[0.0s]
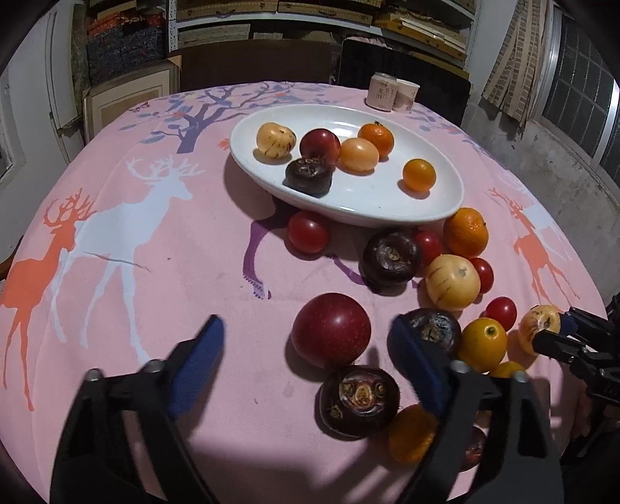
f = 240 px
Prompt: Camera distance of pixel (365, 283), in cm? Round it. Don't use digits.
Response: sixteen centimetres

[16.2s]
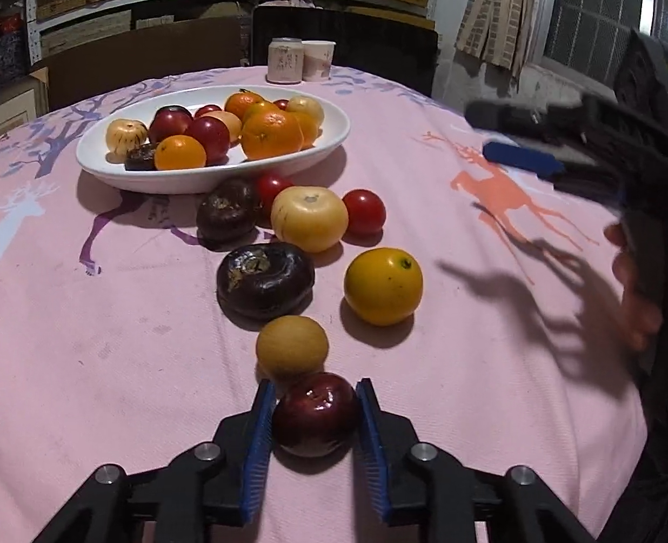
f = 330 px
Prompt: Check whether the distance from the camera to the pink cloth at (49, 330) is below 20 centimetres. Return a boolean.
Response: true

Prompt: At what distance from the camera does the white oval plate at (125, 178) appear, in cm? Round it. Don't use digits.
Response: eighteen centimetres

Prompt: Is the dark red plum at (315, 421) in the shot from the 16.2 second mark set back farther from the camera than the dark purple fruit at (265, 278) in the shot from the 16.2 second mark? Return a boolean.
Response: false

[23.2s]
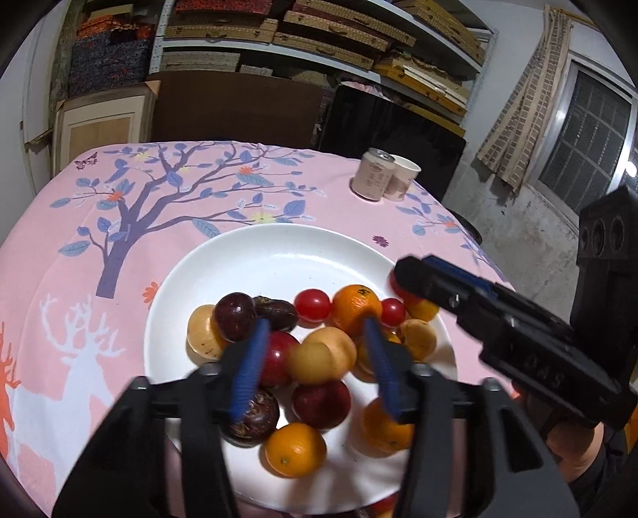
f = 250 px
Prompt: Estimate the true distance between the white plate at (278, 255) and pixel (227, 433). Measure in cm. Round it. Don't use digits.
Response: seventeen centimetres

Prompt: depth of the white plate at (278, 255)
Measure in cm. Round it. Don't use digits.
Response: twenty-five centimetres

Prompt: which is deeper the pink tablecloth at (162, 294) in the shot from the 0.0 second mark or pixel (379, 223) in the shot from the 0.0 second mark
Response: pixel (379, 223) in the shot from the 0.0 second mark

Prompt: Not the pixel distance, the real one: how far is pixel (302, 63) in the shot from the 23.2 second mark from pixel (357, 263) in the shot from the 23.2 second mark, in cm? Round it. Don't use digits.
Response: one hundred twenty-five centimetres

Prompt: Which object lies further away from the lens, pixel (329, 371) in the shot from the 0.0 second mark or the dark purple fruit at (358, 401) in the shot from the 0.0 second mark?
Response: pixel (329, 371) in the shot from the 0.0 second mark

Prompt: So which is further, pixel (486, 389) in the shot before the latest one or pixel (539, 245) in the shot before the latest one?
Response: pixel (539, 245) in the shot before the latest one

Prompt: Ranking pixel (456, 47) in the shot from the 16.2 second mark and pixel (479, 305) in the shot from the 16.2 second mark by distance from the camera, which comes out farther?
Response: pixel (456, 47) in the shot from the 16.2 second mark

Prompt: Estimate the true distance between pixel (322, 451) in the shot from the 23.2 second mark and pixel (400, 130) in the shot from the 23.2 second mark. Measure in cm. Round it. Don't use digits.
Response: one hundred forty-four centimetres

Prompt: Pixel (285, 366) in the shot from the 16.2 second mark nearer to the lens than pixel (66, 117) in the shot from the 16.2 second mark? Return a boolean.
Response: true

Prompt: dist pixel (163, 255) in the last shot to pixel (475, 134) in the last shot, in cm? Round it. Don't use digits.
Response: one hundred eighty-nine centimetres

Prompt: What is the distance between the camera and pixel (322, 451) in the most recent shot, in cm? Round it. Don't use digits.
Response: eleven centimetres

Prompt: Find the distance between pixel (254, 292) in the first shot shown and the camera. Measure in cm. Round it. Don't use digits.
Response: fifteen centimetres

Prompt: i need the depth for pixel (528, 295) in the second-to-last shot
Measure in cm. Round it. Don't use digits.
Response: nineteen centimetres

